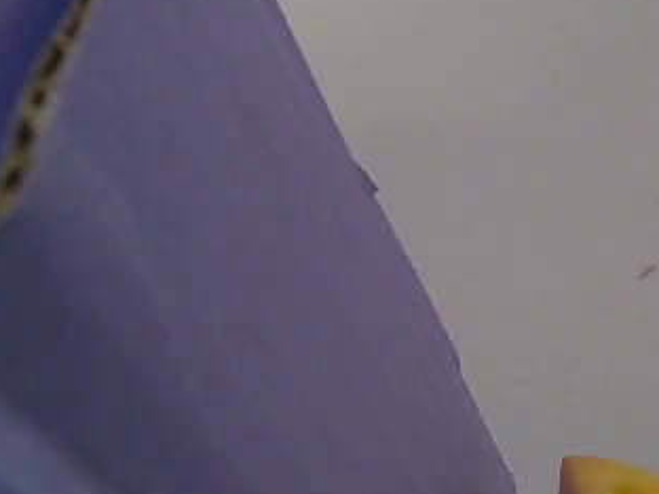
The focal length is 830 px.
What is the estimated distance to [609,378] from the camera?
20.0cm

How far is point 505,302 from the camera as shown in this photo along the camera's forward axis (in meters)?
0.221

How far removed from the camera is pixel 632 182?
21.9 cm

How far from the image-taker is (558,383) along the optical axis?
20.6cm

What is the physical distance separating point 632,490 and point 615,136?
16.6 centimetres

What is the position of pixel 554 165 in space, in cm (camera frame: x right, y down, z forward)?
(6.5, -2.3, 23.2)

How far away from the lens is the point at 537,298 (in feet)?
0.714

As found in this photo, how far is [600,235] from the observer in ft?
0.712

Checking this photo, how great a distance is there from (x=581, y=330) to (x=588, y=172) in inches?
1.86

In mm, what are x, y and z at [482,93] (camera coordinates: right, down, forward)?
(48, -48, 254)

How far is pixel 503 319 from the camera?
0.219 meters

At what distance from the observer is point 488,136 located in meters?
0.246

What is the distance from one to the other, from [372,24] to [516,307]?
0.121m
